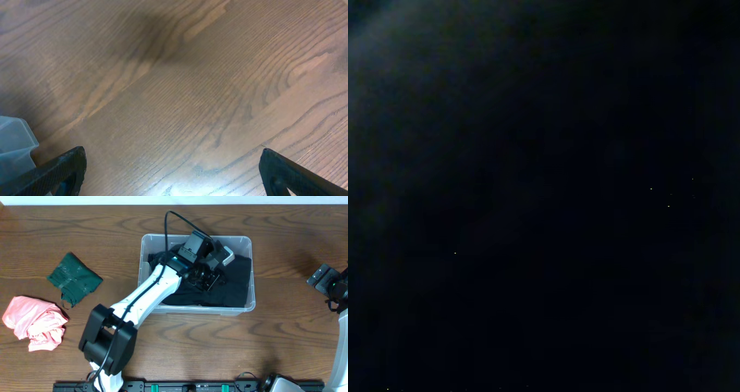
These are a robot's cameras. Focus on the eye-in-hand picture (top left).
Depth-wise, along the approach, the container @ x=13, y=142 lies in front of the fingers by 17.0 centimeters.
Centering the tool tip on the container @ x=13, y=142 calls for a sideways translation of 27.8 centimeters left.
